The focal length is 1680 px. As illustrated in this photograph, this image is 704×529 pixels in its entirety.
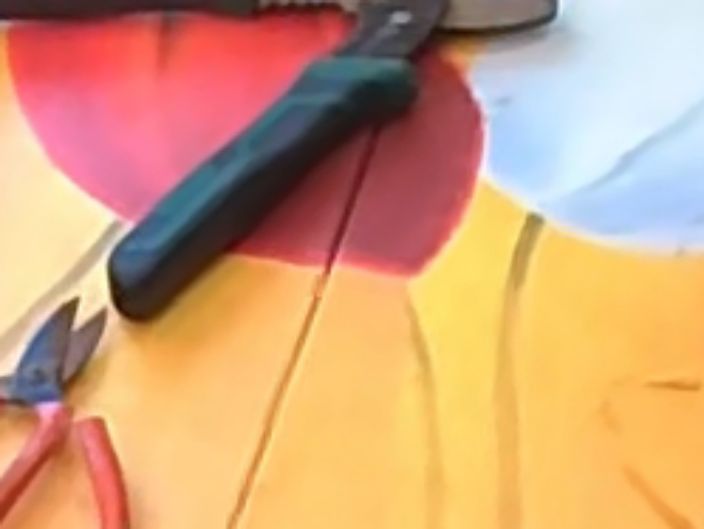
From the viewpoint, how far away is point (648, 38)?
18.85 inches

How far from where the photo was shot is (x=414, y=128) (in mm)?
454

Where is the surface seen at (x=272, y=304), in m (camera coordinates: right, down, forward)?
(-0.019, 0.010, 0.413)

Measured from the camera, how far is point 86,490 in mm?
372

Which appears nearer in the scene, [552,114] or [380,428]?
[380,428]

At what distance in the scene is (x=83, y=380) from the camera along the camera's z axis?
39.5cm

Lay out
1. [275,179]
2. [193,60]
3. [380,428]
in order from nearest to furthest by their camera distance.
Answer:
[380,428] < [275,179] < [193,60]

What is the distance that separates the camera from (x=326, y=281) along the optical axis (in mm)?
418

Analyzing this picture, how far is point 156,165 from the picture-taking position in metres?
0.451

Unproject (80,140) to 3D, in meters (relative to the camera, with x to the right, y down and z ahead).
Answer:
(-0.075, -0.034, 0.457)

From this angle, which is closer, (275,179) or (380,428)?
(380,428)

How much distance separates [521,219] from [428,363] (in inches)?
2.12

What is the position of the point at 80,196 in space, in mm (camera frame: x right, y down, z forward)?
(-72, -18, 439)

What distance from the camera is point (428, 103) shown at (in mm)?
461

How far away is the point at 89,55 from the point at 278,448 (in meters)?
0.152

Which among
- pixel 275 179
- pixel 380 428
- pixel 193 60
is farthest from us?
pixel 193 60

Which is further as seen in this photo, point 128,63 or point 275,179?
point 128,63

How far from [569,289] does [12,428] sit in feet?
0.456

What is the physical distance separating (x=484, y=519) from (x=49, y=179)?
0.497 feet

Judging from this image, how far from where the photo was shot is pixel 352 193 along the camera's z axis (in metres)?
0.438

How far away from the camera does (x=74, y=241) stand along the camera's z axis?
42.9 cm

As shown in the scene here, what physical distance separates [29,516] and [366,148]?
0.140 meters

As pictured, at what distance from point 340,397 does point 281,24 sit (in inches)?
5.20
